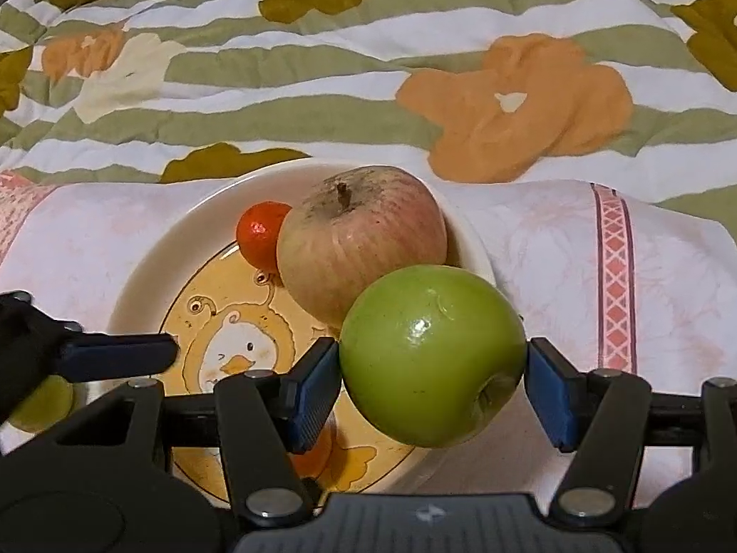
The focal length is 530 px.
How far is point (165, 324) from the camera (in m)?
0.262
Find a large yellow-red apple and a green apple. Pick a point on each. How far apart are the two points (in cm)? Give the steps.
Large yellow-red apple: at (367, 223), depth ≈ 20.0 cm
Green apple: at (434, 348), depth ≈ 11.6 cm
Gap across the image ≈ 3.7 cm
Depth gap = 20.0 - 11.6 = 8.4 cm
Straight-line distance = √(gap across the image² + depth gap²) = √(3.7² + 8.4²) = 9.2 cm
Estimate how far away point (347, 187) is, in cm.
21.7
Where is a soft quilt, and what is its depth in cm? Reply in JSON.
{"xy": [592, 36], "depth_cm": 62.2}
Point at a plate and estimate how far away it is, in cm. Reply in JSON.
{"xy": [232, 319], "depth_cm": 25.9}
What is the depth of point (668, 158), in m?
0.502
